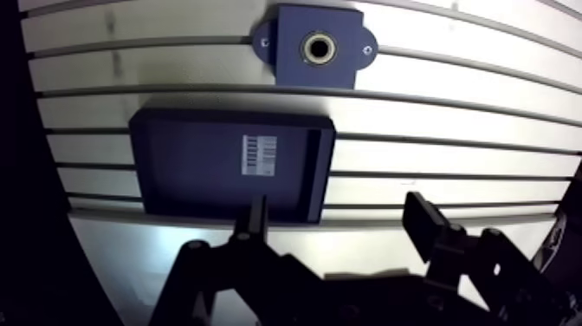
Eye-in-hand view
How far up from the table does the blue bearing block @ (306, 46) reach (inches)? 1.0
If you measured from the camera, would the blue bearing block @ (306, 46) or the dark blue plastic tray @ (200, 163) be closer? blue bearing block
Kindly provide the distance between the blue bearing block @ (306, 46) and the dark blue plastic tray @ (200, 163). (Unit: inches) 6.9
